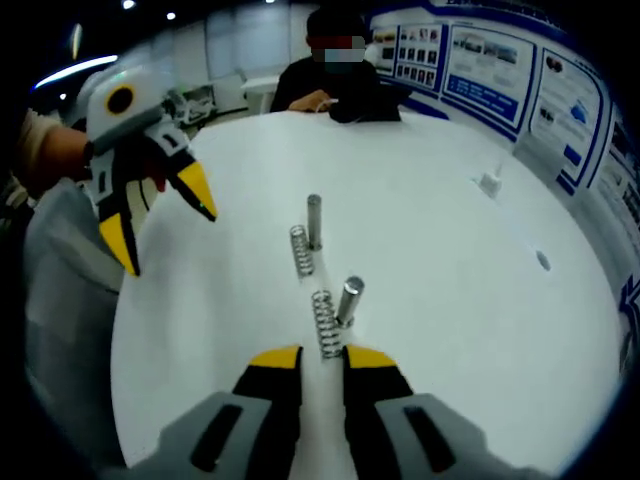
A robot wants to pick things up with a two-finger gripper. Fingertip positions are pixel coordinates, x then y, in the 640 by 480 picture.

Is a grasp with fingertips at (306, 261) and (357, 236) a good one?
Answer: No

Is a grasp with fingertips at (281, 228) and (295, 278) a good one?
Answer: No

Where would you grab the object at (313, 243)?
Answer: [[283, 232], [340, 215]]

